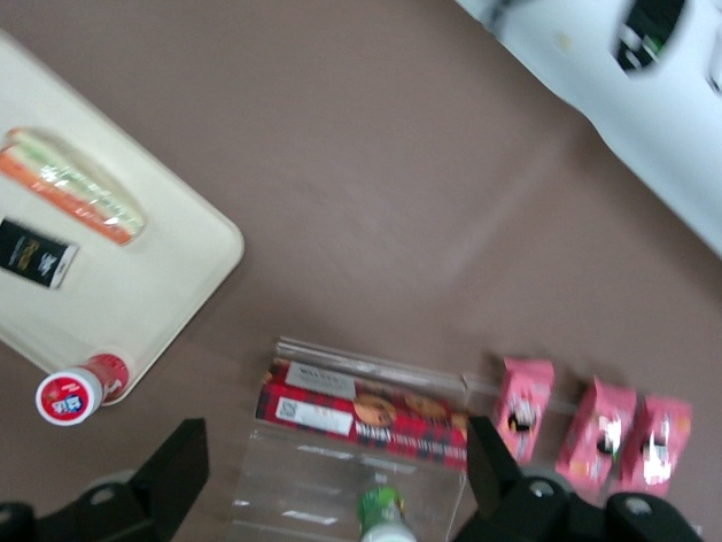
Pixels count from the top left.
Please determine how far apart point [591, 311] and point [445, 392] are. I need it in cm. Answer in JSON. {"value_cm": 21.6}
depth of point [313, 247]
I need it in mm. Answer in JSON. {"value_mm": 531}
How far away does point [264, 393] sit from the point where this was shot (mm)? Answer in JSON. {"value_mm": 427}
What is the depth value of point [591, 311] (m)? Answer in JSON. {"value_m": 0.563}
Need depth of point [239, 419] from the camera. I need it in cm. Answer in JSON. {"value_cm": 53.4}
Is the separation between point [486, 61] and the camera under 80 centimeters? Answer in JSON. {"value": true}
